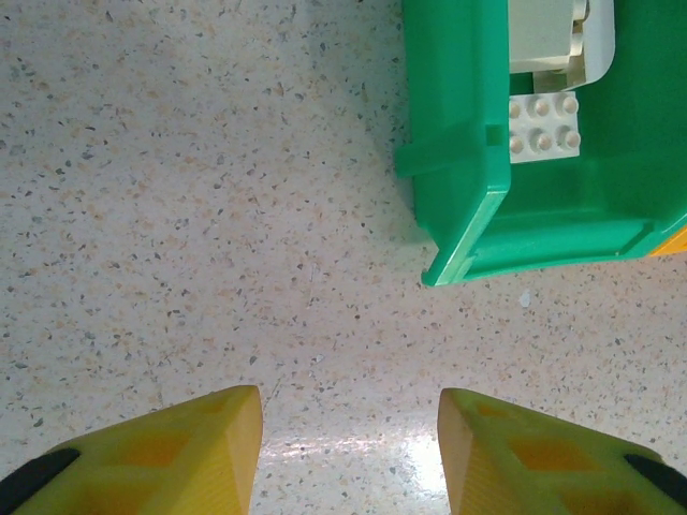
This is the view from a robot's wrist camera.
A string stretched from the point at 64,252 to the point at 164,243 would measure 0.040 metres.
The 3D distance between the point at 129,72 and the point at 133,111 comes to 0.016 metres.
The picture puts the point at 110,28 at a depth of 0.171 metres.
